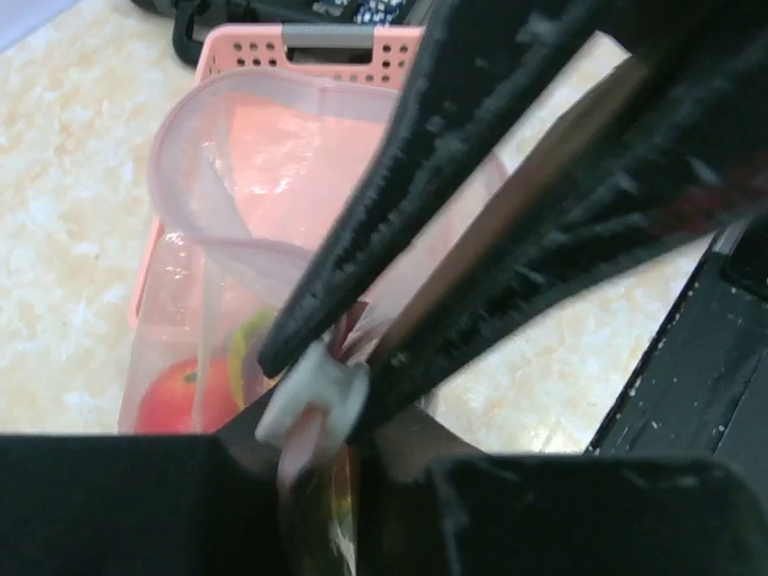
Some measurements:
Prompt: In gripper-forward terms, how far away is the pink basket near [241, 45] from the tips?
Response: Approximately 384 mm

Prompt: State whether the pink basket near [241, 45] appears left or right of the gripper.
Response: Left

